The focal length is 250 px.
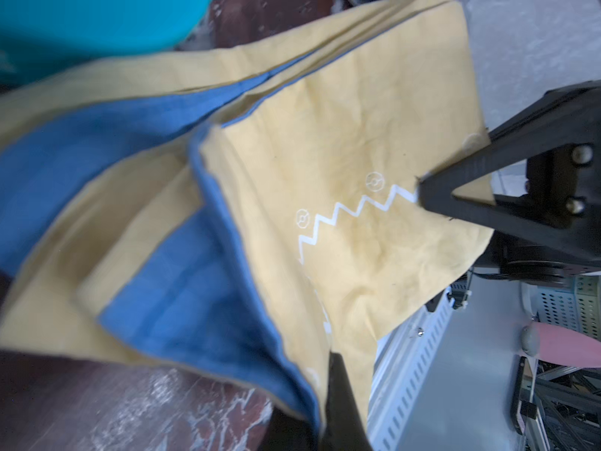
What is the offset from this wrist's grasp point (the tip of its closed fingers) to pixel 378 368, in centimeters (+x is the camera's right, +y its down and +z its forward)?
(7.5, 8.8, 16.2)

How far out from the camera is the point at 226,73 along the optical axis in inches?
5.09

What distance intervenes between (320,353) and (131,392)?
0.122 m

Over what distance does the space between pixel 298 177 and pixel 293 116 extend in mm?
30

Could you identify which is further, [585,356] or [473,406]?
[585,356]

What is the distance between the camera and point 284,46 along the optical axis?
13.7 centimetres

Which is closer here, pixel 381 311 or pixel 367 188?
pixel 367 188

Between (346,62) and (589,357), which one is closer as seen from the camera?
(346,62)

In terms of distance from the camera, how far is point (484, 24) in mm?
437

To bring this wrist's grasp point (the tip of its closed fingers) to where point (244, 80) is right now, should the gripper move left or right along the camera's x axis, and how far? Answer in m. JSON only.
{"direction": "left", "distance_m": 0.035}

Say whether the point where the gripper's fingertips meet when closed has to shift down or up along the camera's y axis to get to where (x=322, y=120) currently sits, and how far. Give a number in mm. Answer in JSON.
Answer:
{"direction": "up", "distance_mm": 104}

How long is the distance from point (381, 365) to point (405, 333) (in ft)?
0.166

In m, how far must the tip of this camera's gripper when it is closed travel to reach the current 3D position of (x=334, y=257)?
0.066

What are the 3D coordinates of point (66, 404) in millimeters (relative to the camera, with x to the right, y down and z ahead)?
(-110, 79, 127)

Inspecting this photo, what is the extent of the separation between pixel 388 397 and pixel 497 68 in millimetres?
565

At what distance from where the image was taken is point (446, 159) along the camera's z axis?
0.134m

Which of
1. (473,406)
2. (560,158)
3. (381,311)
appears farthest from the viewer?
(473,406)

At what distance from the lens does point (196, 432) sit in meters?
0.158

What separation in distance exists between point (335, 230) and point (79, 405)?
15.2 cm

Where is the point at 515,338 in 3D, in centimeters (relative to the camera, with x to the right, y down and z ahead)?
(47.6, 23.3, 52.9)

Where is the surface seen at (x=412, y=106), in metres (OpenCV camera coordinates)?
(0.062, -0.061, 0.135)

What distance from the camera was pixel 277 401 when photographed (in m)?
0.071

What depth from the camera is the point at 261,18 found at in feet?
0.667

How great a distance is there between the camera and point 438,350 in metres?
0.328

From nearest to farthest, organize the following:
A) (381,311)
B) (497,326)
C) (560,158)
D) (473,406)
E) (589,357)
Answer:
(560,158)
(381,311)
(473,406)
(497,326)
(589,357)

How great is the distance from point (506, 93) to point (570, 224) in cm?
50.5

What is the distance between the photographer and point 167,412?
5.91 inches
